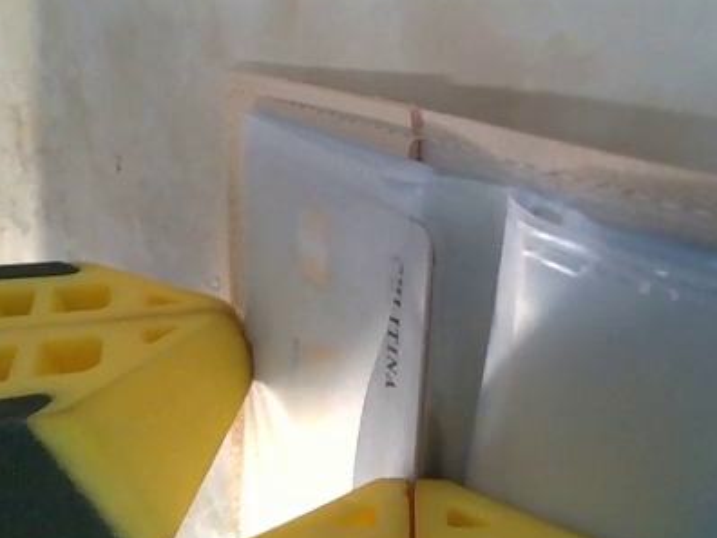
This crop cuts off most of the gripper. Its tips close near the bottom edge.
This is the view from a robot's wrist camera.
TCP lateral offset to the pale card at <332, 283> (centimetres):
left by 1.3
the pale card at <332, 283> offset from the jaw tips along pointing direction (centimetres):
3.8
